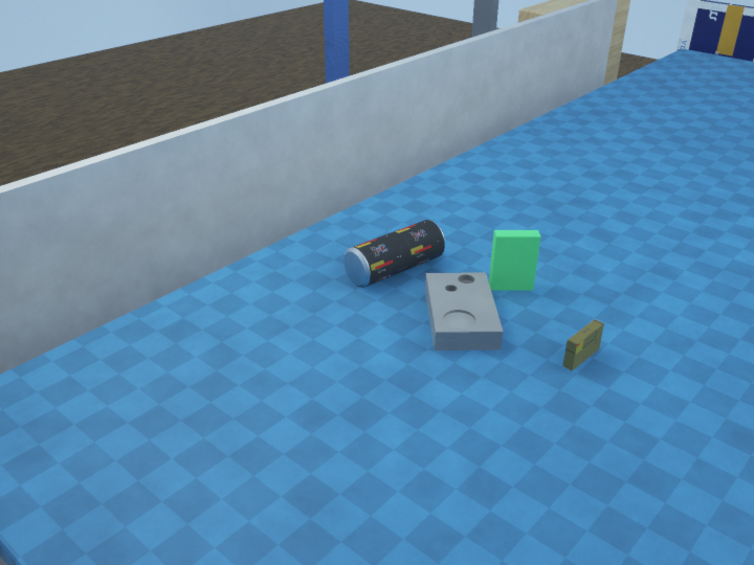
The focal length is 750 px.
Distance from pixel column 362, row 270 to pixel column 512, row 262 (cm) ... 18.6 centimetres
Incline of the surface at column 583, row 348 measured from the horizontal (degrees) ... 90 deg
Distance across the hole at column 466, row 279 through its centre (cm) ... 2.1 centimetres
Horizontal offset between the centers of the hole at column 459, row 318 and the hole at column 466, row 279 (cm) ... 8.8 centimetres
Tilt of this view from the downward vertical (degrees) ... 58 deg
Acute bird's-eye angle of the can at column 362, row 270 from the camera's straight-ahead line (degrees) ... 52 deg
